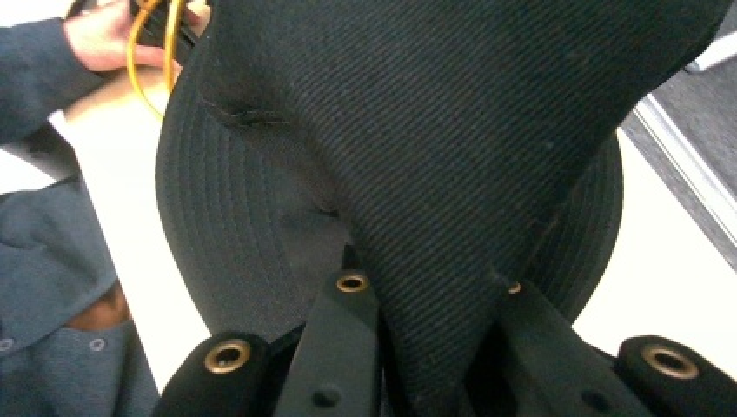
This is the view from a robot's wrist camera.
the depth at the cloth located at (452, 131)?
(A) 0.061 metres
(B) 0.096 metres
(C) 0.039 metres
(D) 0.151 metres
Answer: A
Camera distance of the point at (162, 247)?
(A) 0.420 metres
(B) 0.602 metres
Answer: A
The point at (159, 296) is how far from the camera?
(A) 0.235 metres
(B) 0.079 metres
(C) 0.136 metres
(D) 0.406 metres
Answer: D
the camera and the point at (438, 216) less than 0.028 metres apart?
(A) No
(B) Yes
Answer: A
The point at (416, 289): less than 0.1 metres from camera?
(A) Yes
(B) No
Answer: A
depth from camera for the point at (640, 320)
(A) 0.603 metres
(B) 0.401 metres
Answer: B
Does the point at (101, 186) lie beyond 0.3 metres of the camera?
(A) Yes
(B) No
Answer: A
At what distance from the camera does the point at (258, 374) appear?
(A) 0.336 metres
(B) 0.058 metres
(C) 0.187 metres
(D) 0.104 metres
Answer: B
